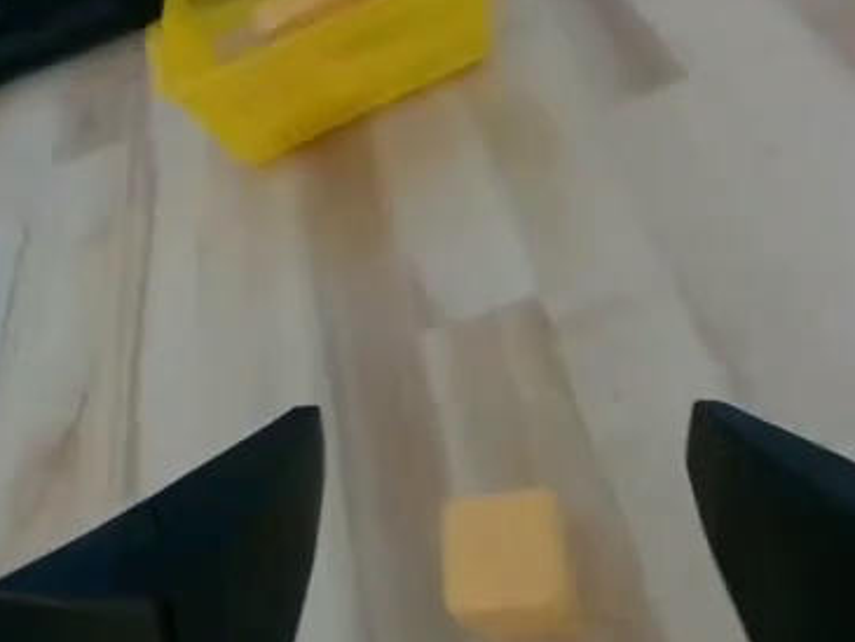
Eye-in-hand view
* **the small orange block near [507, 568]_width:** 1.2 in
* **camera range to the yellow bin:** 12.6 in
